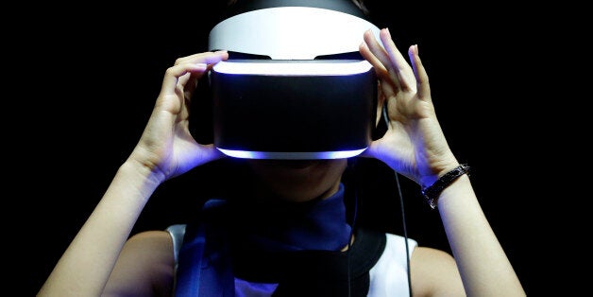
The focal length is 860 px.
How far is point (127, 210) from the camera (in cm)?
98.5
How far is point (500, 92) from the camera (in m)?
1.221
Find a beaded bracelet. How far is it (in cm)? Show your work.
Location: (443, 183)
Edge pixels: (426, 200), (465, 164)
Apparent size = sqrt((465 - 426)**2 + (200 - 164)**2) = 53 px
Actual size ~ 6.2 cm
Depth = focal length * actual size / apparent size = 860 * 6.2 / 53 = 100.6 cm
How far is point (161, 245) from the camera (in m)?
1.106
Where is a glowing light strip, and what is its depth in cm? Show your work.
Location: (293, 68)
Edge pixels: (213, 68), (370, 68)
Apparent size = 370 - 213 = 157 px
Actual size ~ 16.7 cm
Depth = focal length * actual size / apparent size = 860 * 16.7 / 157 = 91.5 cm
